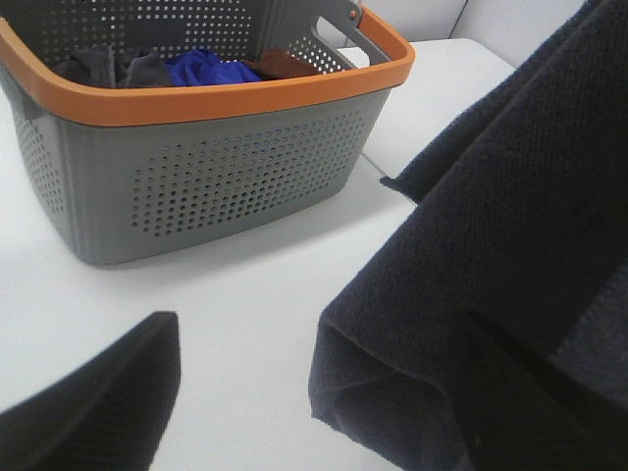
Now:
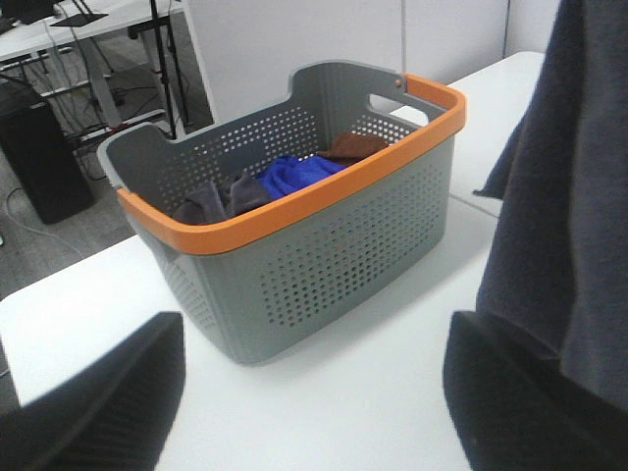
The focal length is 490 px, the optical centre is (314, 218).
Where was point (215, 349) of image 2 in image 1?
[60, 237]
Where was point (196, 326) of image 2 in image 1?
[42, 206]
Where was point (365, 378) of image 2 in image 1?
[221, 309]
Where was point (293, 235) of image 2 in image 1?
[188, 136]
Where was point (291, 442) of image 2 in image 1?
hidden
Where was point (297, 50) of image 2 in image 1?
out of view
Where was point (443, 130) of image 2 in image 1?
[381, 78]
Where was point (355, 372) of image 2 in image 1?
[213, 300]
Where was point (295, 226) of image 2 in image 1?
[194, 126]
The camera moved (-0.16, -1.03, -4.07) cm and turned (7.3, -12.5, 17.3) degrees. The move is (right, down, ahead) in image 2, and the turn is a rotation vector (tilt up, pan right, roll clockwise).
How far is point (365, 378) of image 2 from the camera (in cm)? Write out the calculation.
Match in image 1: (221, 309)
Lens distortion: small
Corrected for the turn = (221, 309) rotated by (-7.3, 12.5, -17.3) degrees = (368, 382)
Parallax in y = 382 − 378 = 4 px, too small to triangulate
Estimated depth ≈ 45.3 cm
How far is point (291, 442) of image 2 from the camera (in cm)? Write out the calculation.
Match in image 1: hidden, so can't triangulate
Estimated depth ≈ 41.4 cm
